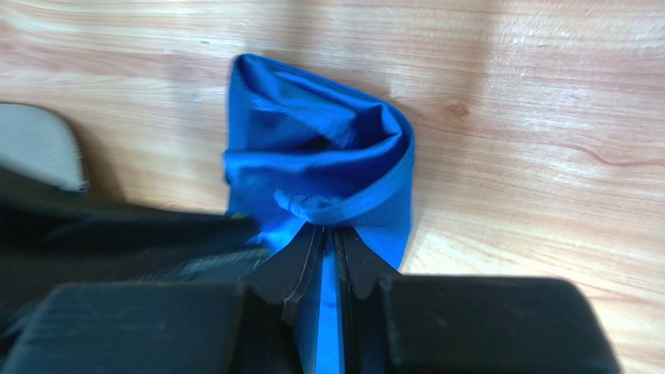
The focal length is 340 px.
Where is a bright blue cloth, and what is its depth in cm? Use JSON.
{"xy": [319, 154], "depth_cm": 14.5}
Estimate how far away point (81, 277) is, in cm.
10.4
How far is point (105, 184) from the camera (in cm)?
24.2
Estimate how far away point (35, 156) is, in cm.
22.3
